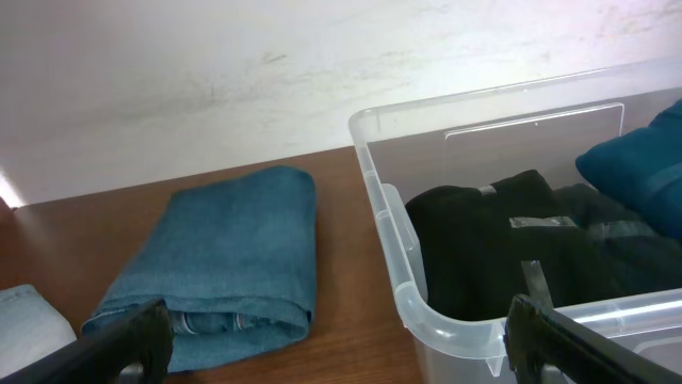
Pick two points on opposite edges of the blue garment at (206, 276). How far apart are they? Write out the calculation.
Real span ≈ 19.2 cm
Edge pixels: (101, 304), (314, 248)
Span in pixels = √((314 − 101)² + (304 − 248)²) = 220 px
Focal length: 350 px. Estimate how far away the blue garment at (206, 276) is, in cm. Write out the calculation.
Depth = focal length × real span ÷ span in pixels = 350 × 19.2 ÷ 220 = 30.5 cm
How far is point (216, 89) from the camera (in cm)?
56.7
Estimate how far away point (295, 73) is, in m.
0.56
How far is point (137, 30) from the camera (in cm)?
51.8
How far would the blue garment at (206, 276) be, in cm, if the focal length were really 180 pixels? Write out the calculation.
Depth = focal length × real span ÷ span in pixels = 180 × 19.2 ÷ 220 = 15.7 cm
